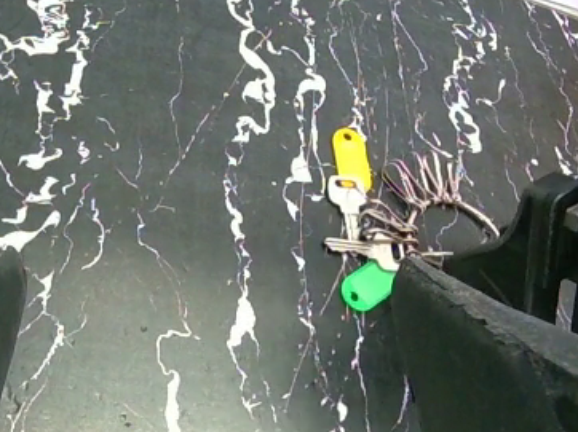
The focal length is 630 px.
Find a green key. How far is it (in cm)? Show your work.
Location: (368, 286)
Opposite edges: (356, 269), (379, 302)
Apparent span = sqrt((379 - 356)^2 + (302 - 269)^2) = 40 px
True span ≈ 2.2 cm
Distance = focal length * true span / apparent span = 630 * 2.2 / 40 = 34.6 cm
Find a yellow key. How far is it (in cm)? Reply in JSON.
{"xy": [348, 145], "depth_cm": 40.9}
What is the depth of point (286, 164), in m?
0.39
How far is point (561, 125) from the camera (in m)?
0.51
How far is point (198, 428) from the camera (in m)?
0.29
